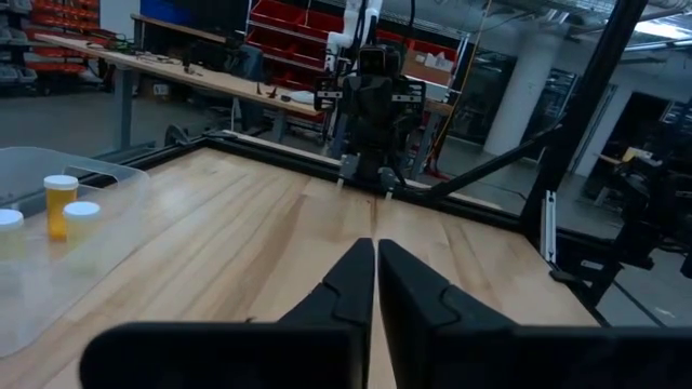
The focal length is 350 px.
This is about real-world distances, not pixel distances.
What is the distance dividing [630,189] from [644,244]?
0.362 ft

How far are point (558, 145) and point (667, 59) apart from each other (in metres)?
4.976

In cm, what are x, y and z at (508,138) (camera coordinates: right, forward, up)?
(204.8, 446.3, 75.5)

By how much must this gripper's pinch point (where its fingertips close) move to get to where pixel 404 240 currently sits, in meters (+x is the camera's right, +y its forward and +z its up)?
(0.077, 0.435, -0.047)

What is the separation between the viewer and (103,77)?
3706 mm

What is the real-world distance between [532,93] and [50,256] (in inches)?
195.31

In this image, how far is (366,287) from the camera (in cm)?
7.4

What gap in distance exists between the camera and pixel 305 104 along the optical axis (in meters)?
2.018

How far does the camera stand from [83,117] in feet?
9.887

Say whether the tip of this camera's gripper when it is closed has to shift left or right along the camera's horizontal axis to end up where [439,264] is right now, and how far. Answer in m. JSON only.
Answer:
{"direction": "right", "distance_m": 0.120}

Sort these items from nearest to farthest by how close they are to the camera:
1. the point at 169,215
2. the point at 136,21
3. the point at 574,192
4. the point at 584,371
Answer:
the point at 584,371
the point at 169,215
the point at 136,21
the point at 574,192

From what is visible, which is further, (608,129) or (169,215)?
(608,129)

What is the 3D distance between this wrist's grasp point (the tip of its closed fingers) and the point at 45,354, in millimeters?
272

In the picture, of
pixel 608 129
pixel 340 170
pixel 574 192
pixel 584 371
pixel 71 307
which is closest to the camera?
pixel 584 371

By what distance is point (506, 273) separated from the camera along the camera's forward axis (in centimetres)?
52.8

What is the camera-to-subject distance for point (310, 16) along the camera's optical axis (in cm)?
323.2

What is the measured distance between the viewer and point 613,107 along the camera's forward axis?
4261 millimetres

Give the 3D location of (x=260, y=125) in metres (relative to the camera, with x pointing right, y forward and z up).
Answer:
(-0.738, 2.912, 0.599)

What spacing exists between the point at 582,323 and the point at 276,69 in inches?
129.61

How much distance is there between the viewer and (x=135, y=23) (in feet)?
10.321

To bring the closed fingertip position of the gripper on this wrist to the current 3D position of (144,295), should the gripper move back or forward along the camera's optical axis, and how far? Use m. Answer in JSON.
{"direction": "forward", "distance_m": 0.202}

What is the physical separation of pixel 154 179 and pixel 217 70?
2.446m

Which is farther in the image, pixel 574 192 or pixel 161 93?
pixel 574 192

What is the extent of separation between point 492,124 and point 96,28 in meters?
4.581

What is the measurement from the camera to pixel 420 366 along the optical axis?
2.62 inches

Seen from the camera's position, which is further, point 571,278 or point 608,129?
point 608,129

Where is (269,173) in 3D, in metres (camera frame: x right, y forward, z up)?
(-0.149, 0.660, 0.046)
